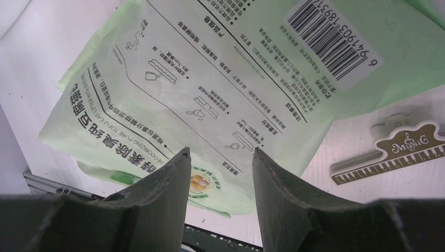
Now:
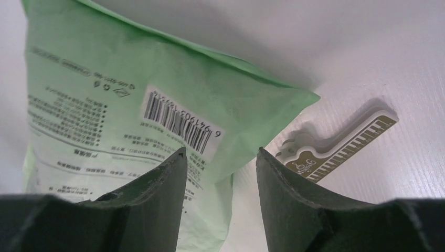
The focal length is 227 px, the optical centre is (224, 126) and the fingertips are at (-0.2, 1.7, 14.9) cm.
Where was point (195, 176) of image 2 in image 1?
[306, 105]
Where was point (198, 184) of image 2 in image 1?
[302, 116]
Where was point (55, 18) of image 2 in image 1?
out of view
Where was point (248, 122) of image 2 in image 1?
[410, 63]
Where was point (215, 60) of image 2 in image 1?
out of view
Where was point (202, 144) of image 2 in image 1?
[346, 69]
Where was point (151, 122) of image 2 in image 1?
[290, 30]
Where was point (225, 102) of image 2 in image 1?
[402, 31]
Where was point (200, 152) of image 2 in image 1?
[337, 78]
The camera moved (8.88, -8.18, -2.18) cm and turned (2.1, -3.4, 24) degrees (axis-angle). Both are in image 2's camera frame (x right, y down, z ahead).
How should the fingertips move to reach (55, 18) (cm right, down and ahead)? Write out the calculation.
In image 1: out of view, so can't triangulate
Depth ≈ 15.5 cm
Right of the camera ≈ -11.7 cm
Down from the camera ≈ -7.5 cm
Offset = (right, down, depth) - fingertips = (-11.7, -7.5, 15.5) - (-0.2, 1.7, 14.9) = (-11.5, -9.2, 0.6) cm
If I closed now, would that point be between the fingertips? no
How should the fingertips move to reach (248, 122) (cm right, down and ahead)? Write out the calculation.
In image 1: (410, 63)
Lens distortion: small
With the camera's turn undone = (410, 63) rotated by (-2.1, 3.4, -24) degrees = (388, -6)
Disparity in x = 388 - 248 = 140 px
Pixels from centre = 388 - 224 = 164 px
Depth = (focal length · move right - pixels from centre · move ahead) / disparity = (227 · 8.88 - 164 · (-2.18)) / 140 = (2015.76 - (-357.52)) / 140 = 2373.28 / 140 = 17.0 cm
Right of the camera = (x - centre x) · depth / focal length = (248 - 224) · 17.0 / 227 = 1.8 cm
Down from the camera = (y - centre y) · depth / focal length = (122 - 126) · 17.0 / 227 = -0.3 cm
Offset = (right, down, depth) - fingertips = (1.8, -0.3, 17.0) - (-0.2, 1.7, 14.9) = (2.0, -2.0, 2.1) cm
If I closed now, would that point be between the fingertips? no
